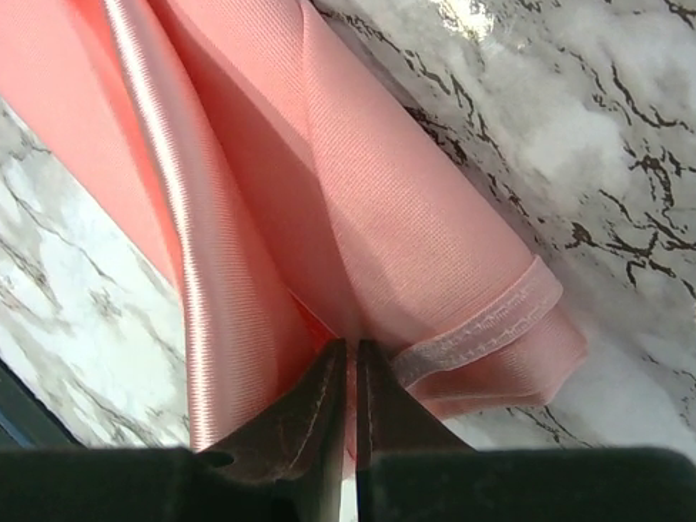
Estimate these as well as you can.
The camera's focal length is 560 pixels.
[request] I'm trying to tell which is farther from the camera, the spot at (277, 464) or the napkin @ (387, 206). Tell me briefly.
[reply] The napkin @ (387, 206), I'd say.
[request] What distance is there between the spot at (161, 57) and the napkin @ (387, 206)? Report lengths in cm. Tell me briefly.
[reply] It's about 5.6 centimetres.
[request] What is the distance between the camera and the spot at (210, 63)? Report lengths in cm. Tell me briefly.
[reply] I'd estimate 11.7 centimetres.
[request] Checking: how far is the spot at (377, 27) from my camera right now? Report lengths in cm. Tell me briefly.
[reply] I'd estimate 10.8 centimetres.
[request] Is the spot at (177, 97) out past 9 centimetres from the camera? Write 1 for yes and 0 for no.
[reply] 1
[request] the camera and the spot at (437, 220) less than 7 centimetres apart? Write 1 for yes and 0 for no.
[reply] 0
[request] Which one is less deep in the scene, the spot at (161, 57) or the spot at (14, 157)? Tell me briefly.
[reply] The spot at (161, 57), it seems.
